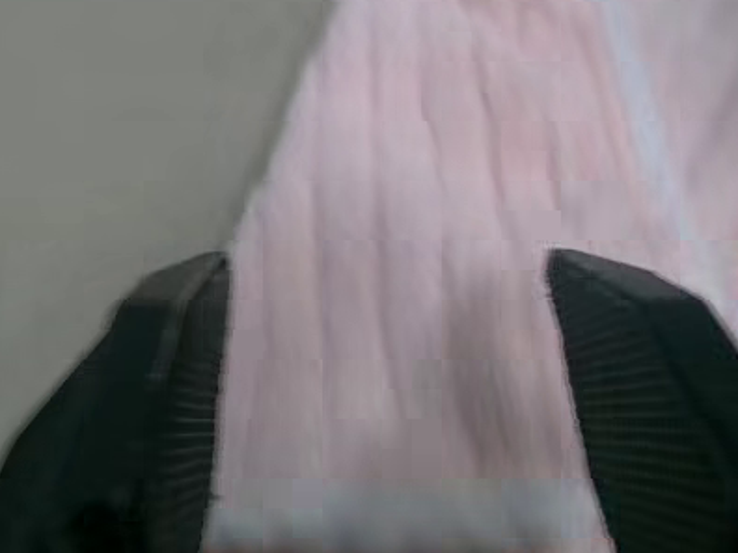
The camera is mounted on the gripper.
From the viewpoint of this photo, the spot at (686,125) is 16.0 centimeters away.
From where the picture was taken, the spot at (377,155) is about 16.5 centimeters away.
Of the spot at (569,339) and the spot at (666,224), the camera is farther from the spot at (666,224).
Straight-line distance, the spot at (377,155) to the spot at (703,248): 6.9 centimeters.
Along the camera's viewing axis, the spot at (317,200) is 16.4 centimeters out.
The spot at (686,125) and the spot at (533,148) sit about 3.3 centimeters from each other.
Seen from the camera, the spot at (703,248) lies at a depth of 14.5 centimeters.
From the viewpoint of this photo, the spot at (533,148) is 16.0 centimeters away.
